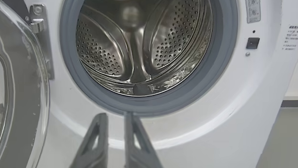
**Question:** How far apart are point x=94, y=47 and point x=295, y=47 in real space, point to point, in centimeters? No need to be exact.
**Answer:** 57 centimeters

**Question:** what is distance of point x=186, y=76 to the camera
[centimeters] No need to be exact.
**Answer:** 55 centimeters

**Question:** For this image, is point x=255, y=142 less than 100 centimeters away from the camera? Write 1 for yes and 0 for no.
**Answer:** 1

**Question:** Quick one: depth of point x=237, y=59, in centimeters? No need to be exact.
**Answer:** 51 centimeters

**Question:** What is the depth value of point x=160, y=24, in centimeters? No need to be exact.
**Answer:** 83 centimeters

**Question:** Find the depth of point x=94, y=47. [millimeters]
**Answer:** 800 millimeters

